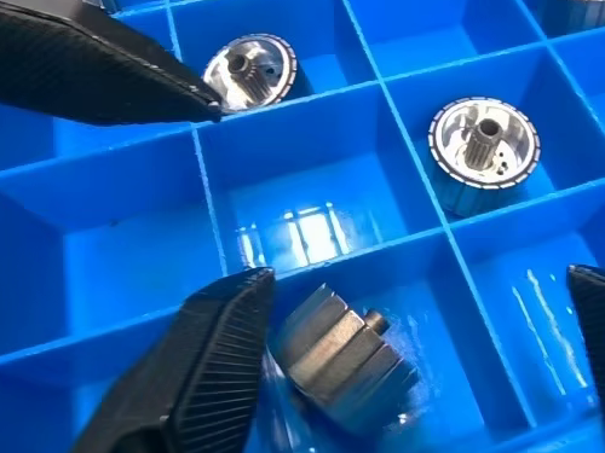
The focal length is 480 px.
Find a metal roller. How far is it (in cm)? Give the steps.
Location: (344, 356)
Edges: (311, 400), (390, 322)
Size in the image = √((390 − 311)² + (400 − 322)²) = 111 px
True size ≈ 2.8 cm
Depth = focal length × true size / size in the image = 480 × 2.8 / 111 = 12.1 cm
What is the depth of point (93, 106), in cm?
10.0
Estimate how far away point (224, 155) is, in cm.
15.1
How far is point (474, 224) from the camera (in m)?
0.129
